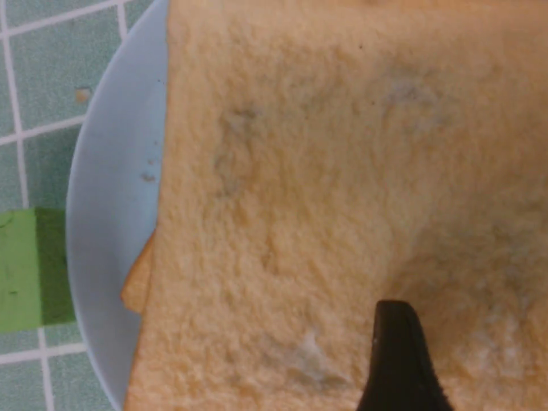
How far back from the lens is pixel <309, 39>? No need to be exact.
13 centimeters
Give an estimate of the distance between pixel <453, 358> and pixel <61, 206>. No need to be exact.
15 centimeters
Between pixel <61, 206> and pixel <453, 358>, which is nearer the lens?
pixel <453, 358>
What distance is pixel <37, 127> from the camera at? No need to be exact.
20 centimeters
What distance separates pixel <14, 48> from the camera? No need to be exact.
21 centimeters
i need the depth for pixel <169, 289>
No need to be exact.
13 centimeters
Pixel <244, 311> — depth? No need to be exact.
13 centimeters
